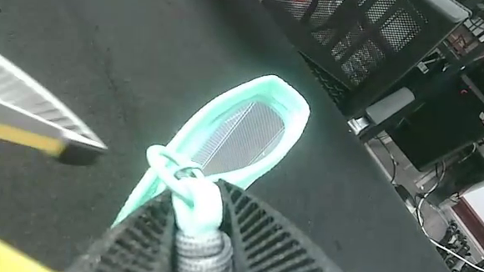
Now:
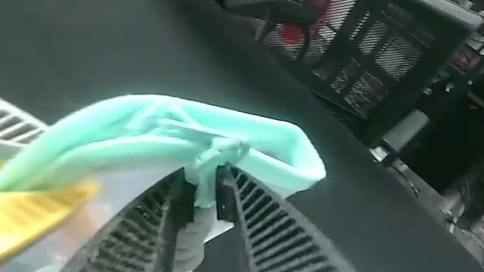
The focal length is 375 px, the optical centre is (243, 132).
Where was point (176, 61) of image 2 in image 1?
[185, 12]
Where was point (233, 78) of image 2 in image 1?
[237, 33]
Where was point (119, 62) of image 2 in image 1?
[132, 8]
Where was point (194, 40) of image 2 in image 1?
out of view
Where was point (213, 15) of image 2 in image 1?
out of view
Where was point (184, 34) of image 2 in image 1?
out of view
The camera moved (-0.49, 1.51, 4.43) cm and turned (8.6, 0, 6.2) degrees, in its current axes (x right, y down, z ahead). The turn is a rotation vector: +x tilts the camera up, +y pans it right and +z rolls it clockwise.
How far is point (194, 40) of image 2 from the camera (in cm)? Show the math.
Same point in image 1: out of view, so can't triangulate
Depth ≈ 49.3 cm
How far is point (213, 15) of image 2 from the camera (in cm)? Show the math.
Same point in image 1: out of view, so can't triangulate
Depth ≈ 54.5 cm
